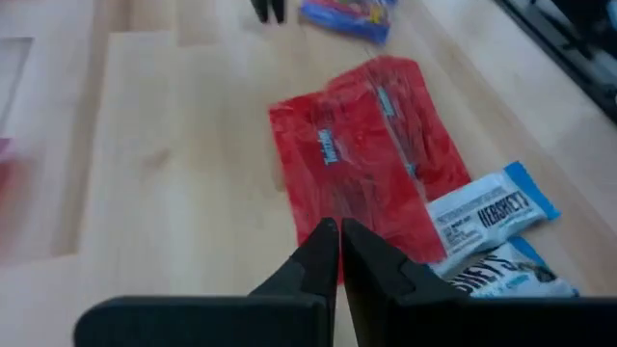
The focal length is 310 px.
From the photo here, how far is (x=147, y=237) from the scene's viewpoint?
13.6 cm

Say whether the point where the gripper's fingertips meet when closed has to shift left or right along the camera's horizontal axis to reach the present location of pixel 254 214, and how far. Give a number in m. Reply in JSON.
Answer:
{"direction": "left", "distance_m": 0.037}

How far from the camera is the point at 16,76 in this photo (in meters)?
0.178

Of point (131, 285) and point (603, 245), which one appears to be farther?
point (603, 245)

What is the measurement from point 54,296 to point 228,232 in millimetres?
69

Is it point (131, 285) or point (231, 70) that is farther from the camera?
point (231, 70)

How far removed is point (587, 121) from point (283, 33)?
215 millimetres

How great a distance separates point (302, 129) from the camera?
17.2cm

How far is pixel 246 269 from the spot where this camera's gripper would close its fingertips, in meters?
0.049

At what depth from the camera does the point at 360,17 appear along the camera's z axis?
0.744ft

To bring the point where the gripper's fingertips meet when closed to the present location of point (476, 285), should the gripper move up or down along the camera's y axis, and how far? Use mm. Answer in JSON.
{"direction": "down", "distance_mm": 23}

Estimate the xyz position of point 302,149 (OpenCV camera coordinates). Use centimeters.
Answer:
(-0.5, -1.4, 16.5)

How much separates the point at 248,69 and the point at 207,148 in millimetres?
66

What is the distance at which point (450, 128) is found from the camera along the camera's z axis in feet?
0.620

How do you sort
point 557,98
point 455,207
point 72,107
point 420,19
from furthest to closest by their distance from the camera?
point 420,19 → point 557,98 → point 72,107 → point 455,207

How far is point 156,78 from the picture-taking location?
188 millimetres

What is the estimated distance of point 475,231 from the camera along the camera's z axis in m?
0.140

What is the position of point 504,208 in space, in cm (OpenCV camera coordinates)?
(9.3, 1.5, 14.9)

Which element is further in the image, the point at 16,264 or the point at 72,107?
the point at 72,107

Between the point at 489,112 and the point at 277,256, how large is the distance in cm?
16.4

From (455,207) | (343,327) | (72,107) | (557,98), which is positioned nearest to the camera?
(343,327)

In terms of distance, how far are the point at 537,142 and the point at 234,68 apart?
0.638 ft

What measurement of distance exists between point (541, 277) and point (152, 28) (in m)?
0.264

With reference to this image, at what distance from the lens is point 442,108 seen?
19.8 centimetres

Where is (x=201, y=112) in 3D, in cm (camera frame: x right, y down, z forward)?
(-6.2, -3.7, 17.7)

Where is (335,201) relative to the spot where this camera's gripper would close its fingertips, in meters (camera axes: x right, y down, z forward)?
(0.001, -0.007, 0.037)

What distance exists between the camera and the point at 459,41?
0.242 m
